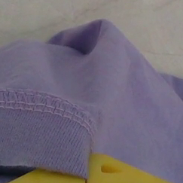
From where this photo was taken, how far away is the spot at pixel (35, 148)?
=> 7.7 cm
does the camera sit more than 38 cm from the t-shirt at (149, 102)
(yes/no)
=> no
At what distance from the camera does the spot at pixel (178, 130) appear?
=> 25.0 cm
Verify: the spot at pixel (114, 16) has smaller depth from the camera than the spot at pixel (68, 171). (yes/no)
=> no
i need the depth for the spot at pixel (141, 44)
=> 30.0 cm
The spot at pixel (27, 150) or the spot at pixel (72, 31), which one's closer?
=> the spot at pixel (27, 150)
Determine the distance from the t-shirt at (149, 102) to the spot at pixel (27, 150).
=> 16.8 cm
